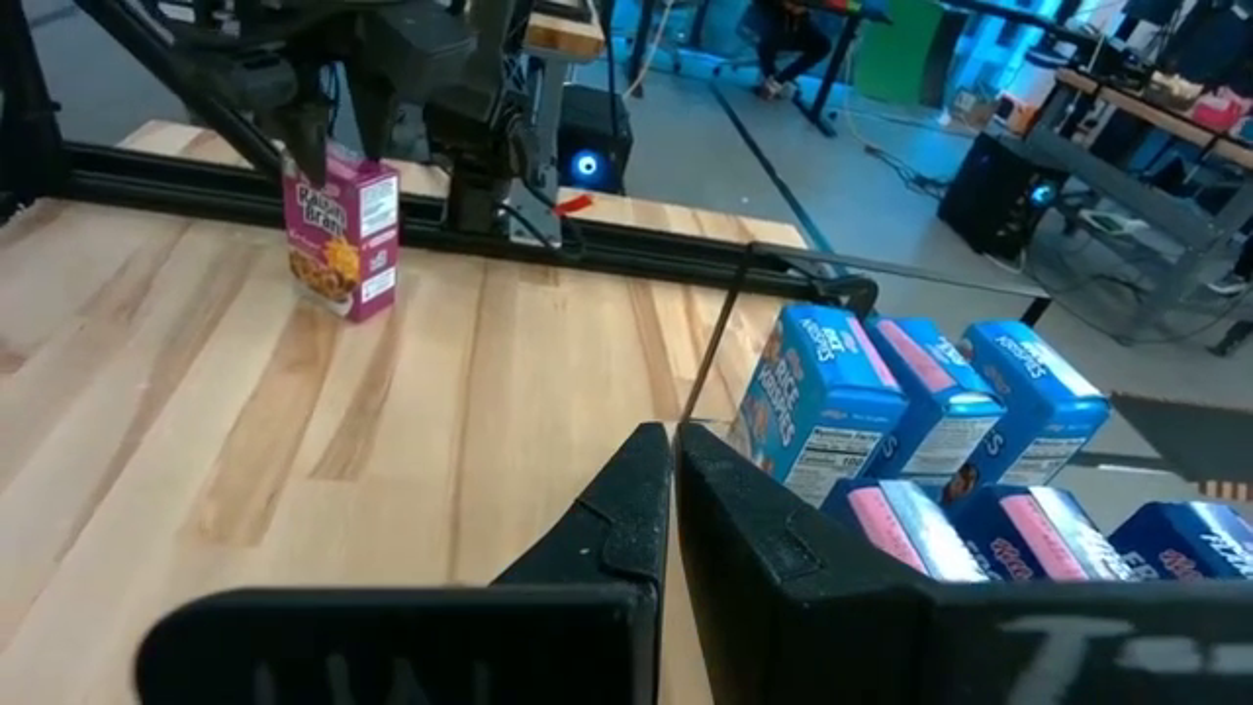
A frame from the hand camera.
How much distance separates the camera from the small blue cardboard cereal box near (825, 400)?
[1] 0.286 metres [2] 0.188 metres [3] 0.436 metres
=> 1
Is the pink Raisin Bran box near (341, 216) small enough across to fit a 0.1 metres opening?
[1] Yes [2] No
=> 1
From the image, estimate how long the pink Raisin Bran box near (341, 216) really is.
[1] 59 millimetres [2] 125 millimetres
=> 2
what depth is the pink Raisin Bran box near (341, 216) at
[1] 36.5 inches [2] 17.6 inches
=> 2
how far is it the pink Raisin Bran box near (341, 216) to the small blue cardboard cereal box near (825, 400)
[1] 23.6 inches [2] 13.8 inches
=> 2
